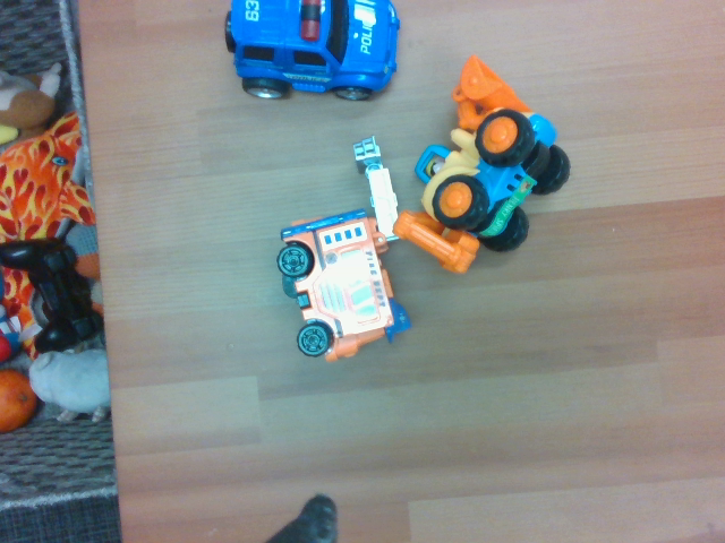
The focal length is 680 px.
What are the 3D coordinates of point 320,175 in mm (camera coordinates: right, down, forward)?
(-30, -61, 466)

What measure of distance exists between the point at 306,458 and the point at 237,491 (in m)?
0.051

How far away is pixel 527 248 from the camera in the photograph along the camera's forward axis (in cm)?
45.8

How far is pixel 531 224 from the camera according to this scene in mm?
459

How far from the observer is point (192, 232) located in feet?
1.534

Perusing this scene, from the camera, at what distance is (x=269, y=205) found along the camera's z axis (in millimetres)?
467

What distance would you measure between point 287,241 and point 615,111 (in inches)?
9.18

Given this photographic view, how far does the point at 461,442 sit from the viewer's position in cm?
45.7

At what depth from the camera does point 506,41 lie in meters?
0.462

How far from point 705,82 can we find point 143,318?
406 millimetres

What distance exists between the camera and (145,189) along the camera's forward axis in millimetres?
470

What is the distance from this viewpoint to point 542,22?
18.16 inches

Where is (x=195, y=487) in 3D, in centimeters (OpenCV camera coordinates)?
(-11.2, 14.8, 46.1)

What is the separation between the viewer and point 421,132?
464 mm

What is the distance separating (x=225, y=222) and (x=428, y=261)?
0.460 ft

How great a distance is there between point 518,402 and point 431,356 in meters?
0.064

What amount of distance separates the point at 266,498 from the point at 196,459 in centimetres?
5.3

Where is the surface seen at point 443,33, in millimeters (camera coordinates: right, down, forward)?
(53, -156, 464)
